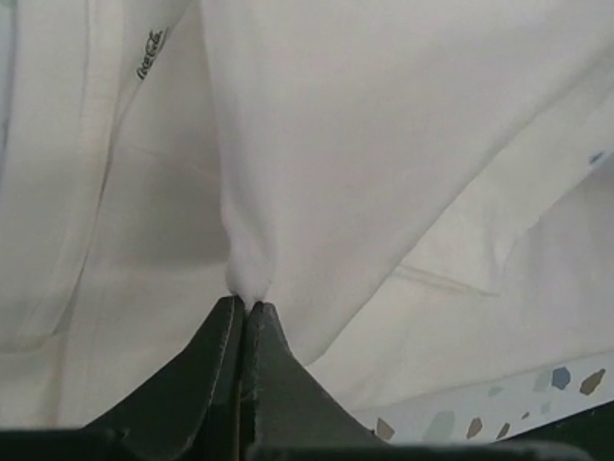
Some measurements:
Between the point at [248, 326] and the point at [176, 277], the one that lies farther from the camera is the point at [176, 277].
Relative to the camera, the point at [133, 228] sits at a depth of 19.5 centimeters.
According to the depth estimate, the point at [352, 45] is 20.0 centimeters from the camera.
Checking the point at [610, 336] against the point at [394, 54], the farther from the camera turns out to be the point at [610, 336].
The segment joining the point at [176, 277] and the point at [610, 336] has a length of 23.6 centimeters.
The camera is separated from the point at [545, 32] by 22.4 centimeters.
